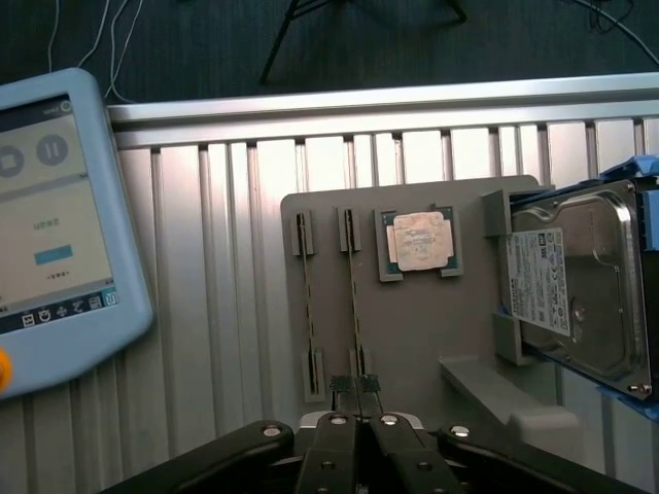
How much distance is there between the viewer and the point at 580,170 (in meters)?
0.331

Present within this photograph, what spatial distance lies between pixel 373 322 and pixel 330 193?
0.354ft

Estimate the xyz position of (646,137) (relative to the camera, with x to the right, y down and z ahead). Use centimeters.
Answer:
(26.2, -9.5, 33.1)

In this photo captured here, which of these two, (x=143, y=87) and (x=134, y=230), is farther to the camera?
(x=143, y=87)

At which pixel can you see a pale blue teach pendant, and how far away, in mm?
[51, 227], 302 mm

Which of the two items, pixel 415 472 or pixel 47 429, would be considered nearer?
pixel 415 472

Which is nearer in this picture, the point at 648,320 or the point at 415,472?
the point at 415,472

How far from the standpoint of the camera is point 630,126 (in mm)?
331

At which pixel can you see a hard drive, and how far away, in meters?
(577,289), 0.216 meters

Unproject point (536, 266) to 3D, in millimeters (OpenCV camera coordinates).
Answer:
(133, 9, 257)

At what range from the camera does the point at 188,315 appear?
0.331 metres

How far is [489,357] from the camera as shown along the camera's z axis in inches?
12.67

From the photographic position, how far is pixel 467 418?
0.320 metres

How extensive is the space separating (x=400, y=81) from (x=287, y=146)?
93.3 cm

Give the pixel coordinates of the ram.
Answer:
(352,298)

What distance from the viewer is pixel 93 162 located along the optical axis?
301mm

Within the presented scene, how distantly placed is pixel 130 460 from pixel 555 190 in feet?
1.245

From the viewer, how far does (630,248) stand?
7.01 inches

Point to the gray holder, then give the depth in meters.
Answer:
[412,333], 0.322 meters

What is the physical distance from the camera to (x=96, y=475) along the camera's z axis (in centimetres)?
33.1

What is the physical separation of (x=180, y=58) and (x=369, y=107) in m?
1.049

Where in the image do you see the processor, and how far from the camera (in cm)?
(419,242), 30.9 cm
